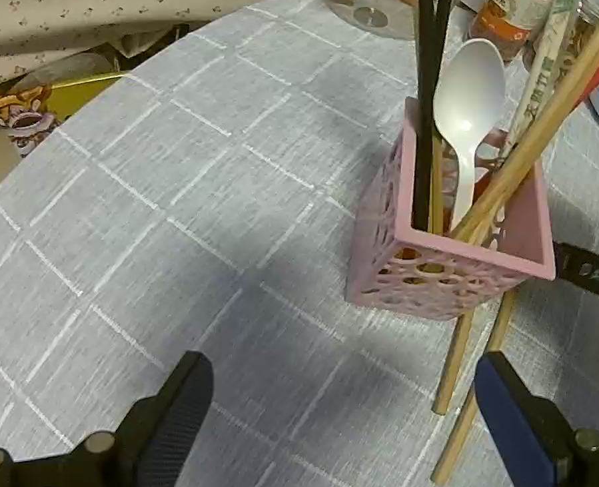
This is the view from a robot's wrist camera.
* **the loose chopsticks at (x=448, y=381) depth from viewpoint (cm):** 21.8
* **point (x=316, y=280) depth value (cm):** 24.1
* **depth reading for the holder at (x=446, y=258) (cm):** 15.9
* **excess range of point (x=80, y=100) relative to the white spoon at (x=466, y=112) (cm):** 29.8
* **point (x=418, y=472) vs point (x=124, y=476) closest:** point (x=124, y=476)
